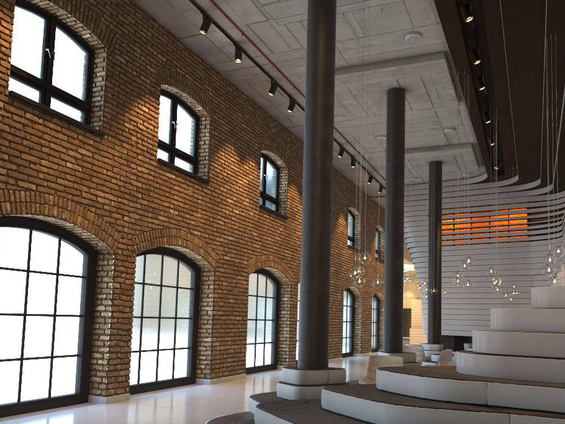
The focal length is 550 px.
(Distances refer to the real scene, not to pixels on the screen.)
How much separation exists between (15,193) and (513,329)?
18.6ft

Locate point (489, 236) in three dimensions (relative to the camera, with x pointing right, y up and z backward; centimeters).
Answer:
(674, -79, -1776)

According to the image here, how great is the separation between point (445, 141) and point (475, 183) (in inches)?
159

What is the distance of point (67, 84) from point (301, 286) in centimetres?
439

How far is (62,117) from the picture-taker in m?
7.34

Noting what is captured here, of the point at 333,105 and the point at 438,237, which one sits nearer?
the point at 333,105

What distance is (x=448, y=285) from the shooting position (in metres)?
18.4

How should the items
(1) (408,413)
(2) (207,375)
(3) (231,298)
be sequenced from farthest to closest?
(3) (231,298), (2) (207,375), (1) (408,413)

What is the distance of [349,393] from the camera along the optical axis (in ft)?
13.7

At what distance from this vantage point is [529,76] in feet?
33.1

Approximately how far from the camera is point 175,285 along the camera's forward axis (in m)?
10.1

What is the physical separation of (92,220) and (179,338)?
3298mm

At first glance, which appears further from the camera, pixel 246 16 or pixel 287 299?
pixel 287 299

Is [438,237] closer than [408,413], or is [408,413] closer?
[408,413]

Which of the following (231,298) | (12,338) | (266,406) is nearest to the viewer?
(266,406)

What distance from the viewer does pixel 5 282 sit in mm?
6803

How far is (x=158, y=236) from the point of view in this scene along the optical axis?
9073 mm

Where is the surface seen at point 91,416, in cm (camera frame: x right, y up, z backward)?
(-240, -257, -668)

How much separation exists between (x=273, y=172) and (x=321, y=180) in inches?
289

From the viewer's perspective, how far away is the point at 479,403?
3.70m

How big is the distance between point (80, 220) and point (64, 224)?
21cm

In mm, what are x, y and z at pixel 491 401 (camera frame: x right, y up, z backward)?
(1451, -1310, -3667)

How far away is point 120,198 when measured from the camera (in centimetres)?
830
